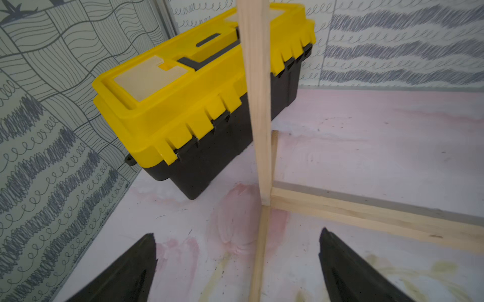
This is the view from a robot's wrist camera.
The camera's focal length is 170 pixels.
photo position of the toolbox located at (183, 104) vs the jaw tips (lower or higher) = higher
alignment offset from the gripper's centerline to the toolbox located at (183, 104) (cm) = left 6.0, up 4.3
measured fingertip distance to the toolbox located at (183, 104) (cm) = 14.3
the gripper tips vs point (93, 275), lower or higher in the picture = higher
